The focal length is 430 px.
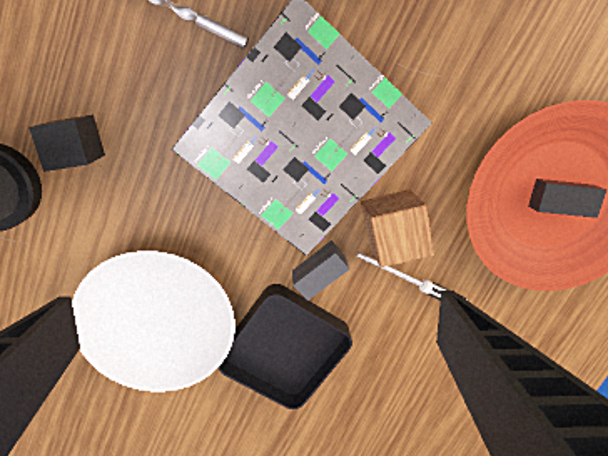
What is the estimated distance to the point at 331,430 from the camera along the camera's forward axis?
1.907 ft

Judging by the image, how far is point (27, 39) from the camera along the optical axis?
385 millimetres

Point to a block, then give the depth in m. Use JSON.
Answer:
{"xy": [319, 269], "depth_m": 0.456}

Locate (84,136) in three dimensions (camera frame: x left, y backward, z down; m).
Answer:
(0.206, -0.391, -0.088)

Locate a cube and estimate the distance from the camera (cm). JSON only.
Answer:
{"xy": [398, 228], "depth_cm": 42.1}

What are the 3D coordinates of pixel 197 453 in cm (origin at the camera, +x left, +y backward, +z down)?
(13.9, -58.3, 28.9)

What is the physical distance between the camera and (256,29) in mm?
394

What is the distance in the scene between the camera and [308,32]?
1.146 feet

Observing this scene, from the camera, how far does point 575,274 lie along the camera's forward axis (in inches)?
19.48

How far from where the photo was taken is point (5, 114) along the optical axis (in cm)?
40.9

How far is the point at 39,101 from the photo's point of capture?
40.6cm

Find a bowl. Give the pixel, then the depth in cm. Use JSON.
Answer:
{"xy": [152, 321], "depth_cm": 50.1}

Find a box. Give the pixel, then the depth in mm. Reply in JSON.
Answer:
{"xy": [301, 127], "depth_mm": 379}

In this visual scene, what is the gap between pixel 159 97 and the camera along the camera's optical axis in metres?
0.412
